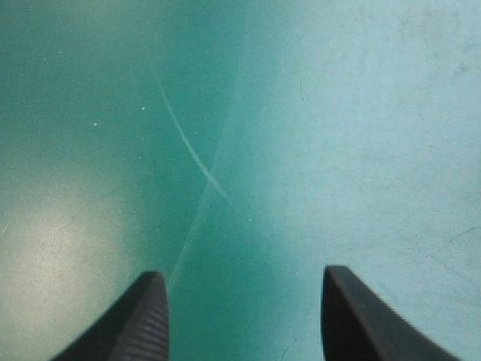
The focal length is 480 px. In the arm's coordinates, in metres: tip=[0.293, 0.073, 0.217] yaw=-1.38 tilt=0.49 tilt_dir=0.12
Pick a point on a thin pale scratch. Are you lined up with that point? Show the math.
Thin pale scratch: pixel (212, 180)
Going straight down, the gripper lands at: (233, 267)
Error right in the image: about -0.011 m
Error up in the image: about 0.048 m
Image right, in the arm's axes = (cos(yaw), sin(yaw)) = (cos(-1.38), sin(-1.38)) = (0.190, -0.982)
Image up, in the arm's axes = (-sin(yaw), cos(yaw)) = (0.982, 0.190)
Move = error right * image right + error up * image up = -0.011 * (0.190, -0.982) + 0.048 * (0.982, 0.190) = (0.045, 0.020) m
Target = tip + move = (0.293, 0.073) + (0.045, 0.020) = (0.338, 0.093) m
Length of the move = sqrt(0.045^2 + 0.020^2) = 0.049 m
Lined up (within 0.02 m)? 0.049 >= 0.02, so no
